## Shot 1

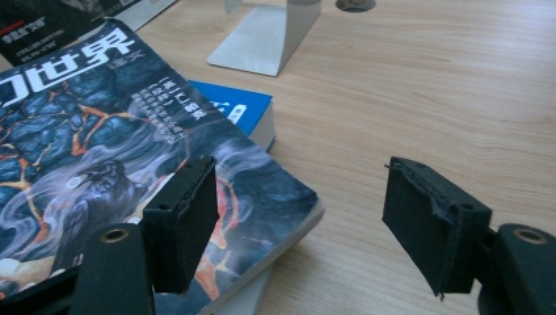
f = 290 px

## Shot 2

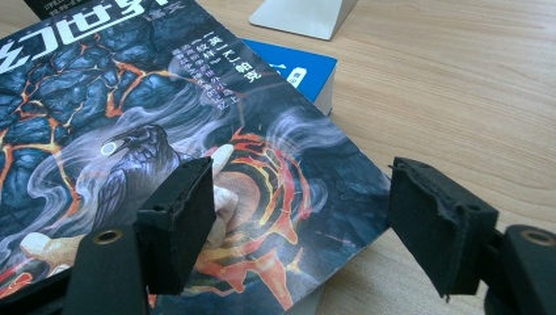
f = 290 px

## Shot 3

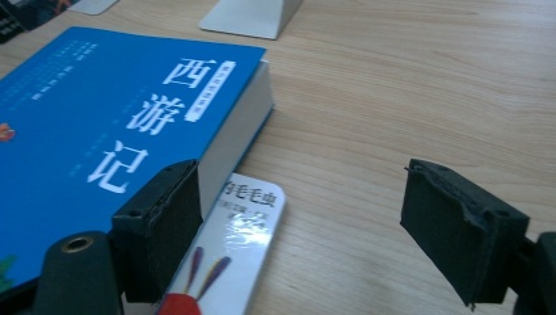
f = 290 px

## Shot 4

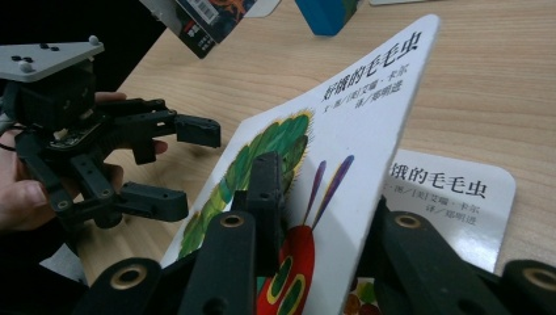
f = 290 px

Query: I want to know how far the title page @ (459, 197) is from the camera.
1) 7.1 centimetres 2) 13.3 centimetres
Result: 2
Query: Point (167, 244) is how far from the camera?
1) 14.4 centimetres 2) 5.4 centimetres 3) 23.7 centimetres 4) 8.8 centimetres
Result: 3
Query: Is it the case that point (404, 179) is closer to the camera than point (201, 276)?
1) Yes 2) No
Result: 2
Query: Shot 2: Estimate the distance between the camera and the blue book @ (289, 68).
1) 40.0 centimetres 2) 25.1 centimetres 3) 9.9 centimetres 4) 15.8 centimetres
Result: 4
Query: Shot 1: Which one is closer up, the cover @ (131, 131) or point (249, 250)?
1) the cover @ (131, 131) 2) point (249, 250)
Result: 2
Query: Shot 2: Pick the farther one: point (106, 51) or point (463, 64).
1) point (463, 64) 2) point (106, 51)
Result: 1
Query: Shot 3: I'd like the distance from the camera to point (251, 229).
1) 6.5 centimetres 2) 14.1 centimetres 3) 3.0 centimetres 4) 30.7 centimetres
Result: 2
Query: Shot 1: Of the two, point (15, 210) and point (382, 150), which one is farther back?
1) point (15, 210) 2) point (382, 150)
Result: 2
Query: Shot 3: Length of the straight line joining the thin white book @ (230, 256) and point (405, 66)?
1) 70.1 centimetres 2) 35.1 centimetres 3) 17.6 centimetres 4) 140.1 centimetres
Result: 3
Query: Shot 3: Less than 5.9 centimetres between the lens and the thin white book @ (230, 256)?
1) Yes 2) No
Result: 2
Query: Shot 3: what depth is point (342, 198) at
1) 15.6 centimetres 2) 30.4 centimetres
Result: 1
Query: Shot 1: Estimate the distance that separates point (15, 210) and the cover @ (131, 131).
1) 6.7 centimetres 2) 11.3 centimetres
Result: 1
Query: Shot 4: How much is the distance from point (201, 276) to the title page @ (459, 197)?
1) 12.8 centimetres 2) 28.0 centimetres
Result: 1
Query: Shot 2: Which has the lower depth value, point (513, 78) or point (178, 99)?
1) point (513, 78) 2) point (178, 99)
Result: 2
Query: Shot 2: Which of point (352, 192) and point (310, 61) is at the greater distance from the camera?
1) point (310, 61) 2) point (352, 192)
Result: 1
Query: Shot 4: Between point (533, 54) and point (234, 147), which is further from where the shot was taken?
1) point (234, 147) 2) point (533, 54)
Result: 1
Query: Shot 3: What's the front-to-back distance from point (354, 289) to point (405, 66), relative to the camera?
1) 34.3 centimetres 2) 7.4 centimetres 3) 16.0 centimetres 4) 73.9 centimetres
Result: 2
